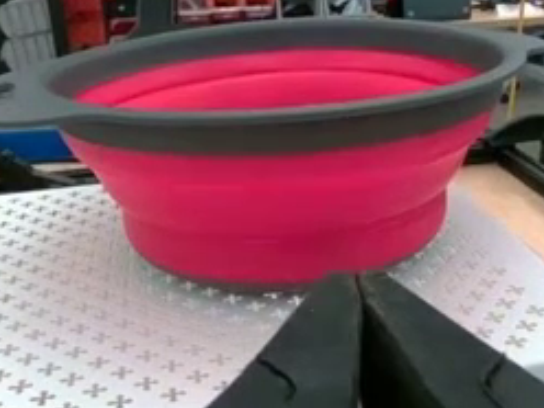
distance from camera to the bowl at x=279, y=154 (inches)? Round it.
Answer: Approximately 9 inches.
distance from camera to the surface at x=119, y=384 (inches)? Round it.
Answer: Approximately 9 inches.
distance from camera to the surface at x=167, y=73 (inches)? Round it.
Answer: Approximately 14 inches.
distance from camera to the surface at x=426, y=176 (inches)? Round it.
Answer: Approximately 10 inches.
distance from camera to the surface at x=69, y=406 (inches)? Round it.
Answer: Approximately 9 inches.
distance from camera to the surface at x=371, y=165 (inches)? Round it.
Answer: Approximately 9 inches.
